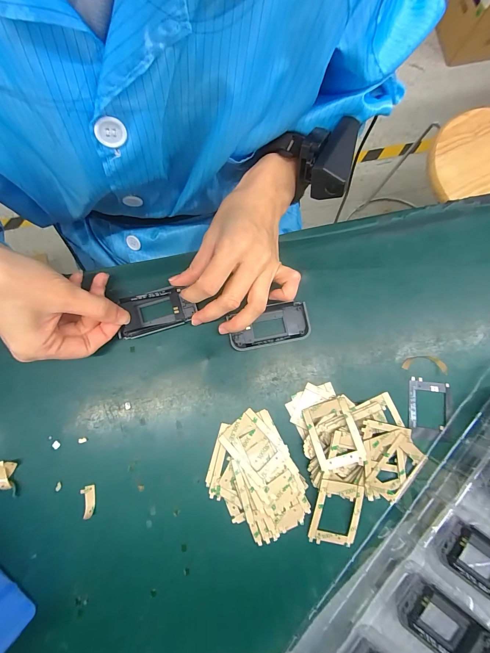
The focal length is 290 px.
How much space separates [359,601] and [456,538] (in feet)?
0.30

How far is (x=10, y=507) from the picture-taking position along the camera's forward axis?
0.836 ft

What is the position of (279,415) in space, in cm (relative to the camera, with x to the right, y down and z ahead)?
(3.2, 8.2, 26.8)

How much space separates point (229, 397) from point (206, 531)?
11.4 centimetres

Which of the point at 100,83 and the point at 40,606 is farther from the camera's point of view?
the point at 40,606

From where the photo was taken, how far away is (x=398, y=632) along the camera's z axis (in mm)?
220

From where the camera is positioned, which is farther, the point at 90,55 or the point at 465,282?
the point at 465,282

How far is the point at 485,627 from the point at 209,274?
34.0 cm

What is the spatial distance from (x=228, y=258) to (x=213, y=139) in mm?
97

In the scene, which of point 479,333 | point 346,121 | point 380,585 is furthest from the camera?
point 479,333

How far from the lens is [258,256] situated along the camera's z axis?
0.24 metres

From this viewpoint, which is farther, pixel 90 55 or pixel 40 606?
pixel 40 606

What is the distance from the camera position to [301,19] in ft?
0.60

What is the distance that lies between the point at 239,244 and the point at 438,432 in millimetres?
245

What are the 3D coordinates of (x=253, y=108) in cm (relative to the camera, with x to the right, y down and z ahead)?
(0.7, -16.6, 22.2)

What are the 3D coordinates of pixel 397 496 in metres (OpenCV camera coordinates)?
(0.134, 0.150, 0.257)

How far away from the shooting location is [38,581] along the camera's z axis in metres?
0.25

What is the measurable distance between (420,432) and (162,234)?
0.36 m

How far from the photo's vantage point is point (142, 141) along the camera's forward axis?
0.20 metres

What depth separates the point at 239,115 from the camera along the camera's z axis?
22.2cm

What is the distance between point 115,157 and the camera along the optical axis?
21.1cm

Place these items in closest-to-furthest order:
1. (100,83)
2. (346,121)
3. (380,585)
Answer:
(100,83)
(380,585)
(346,121)

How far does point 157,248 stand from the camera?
38.7 cm
